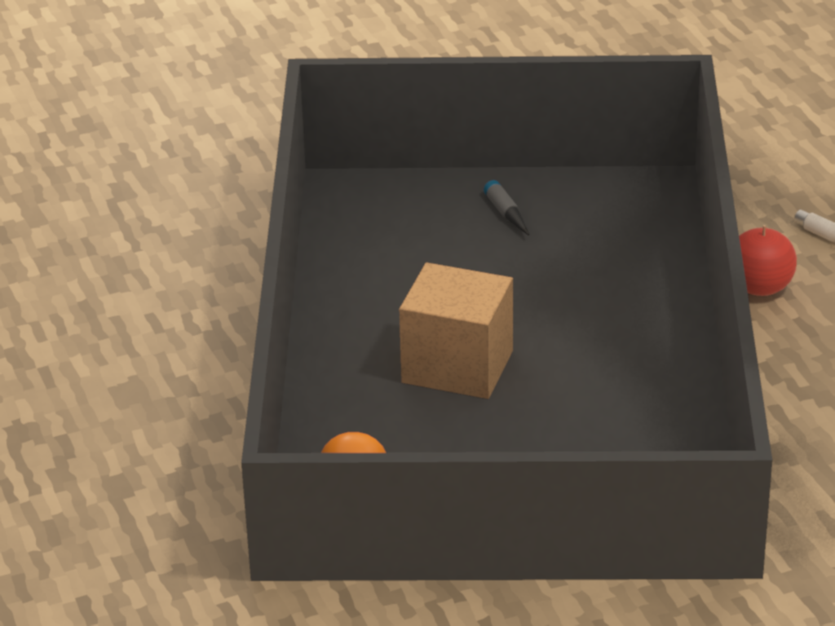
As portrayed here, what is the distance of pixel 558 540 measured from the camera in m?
1.951

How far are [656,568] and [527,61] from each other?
1.991 ft

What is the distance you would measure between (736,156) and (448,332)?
1.540 ft

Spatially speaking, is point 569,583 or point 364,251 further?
point 364,251

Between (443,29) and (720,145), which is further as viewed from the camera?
(443,29)

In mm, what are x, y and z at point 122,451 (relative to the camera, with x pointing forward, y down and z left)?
(2114, 116, 246)

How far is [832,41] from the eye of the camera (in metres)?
2.635

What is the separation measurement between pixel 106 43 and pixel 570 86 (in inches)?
21.59

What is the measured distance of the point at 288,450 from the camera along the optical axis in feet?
6.911

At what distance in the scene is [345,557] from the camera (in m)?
1.965

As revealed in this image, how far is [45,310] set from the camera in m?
2.280

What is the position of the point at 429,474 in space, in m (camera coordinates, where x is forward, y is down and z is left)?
(1.914, 0.122, -0.009)

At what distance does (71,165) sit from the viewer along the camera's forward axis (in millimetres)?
2474

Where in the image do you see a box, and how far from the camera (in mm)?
[457,330], 2123 mm

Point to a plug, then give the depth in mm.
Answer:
(816, 224), 2339 mm

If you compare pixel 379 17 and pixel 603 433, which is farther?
pixel 379 17

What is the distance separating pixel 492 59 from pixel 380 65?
10.6 cm

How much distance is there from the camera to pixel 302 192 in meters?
2.406

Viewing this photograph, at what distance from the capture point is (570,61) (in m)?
2.379
